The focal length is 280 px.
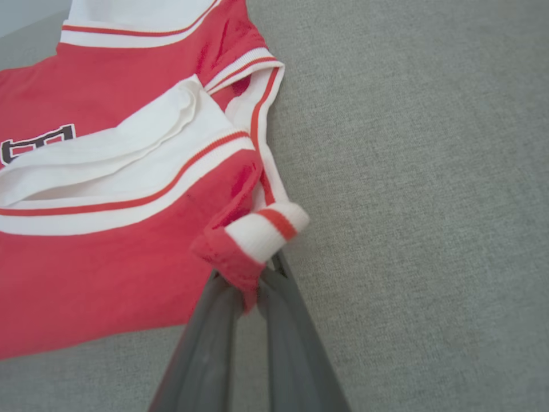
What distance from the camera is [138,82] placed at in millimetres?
204

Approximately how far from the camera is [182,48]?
20.8 centimetres

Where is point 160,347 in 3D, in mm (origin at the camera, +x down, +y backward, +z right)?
(75, -140, -60)

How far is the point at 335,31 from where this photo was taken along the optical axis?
0.206 metres

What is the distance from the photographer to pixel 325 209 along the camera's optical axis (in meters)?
0.154

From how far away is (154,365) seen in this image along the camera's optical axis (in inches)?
5.36

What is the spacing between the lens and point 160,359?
13.7 centimetres

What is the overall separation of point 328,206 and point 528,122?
0.123 m

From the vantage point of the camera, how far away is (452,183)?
0.152 metres

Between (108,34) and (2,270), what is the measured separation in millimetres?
189

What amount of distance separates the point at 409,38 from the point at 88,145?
0.719 feet

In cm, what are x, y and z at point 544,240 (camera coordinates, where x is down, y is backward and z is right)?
(1.7, -13.7, 13.2)

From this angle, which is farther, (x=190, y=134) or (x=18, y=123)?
(x=18, y=123)

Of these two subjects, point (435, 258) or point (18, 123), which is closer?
point (435, 258)

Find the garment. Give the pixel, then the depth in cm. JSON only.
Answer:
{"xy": [95, 257], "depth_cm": 15.5}

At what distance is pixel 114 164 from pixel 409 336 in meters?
0.186

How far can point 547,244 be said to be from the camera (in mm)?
136

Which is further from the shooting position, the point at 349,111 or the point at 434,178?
the point at 349,111
